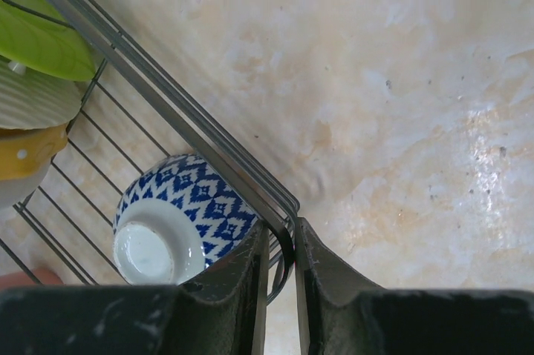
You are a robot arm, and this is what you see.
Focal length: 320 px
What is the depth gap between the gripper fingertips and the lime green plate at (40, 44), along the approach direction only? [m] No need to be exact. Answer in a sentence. Moving straight along its axis, the tool tip reaches the level of the lime green plate at (40, 44) after 0.11 metres.
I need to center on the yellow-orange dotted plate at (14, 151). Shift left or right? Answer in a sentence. In the photo, the yellow-orange dotted plate at (14, 151) is found to the left of the gripper.
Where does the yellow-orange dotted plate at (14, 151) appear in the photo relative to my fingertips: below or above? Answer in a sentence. In the photo, the yellow-orange dotted plate at (14, 151) is above the fingertips.
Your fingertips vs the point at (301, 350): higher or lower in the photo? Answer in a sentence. The fingertips are higher in the photo.
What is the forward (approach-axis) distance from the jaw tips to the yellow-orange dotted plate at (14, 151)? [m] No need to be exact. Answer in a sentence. Only counting the approach direction, the yellow-orange dotted plate at (14, 151) is forward of the fingertip plane by 0.06 metres.
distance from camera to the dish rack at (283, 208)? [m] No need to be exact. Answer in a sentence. The z-distance from the camera to the dish rack is 0.24 metres.
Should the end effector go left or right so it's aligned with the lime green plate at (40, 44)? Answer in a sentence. In the photo, the lime green plate at (40, 44) is found to the left of the gripper.
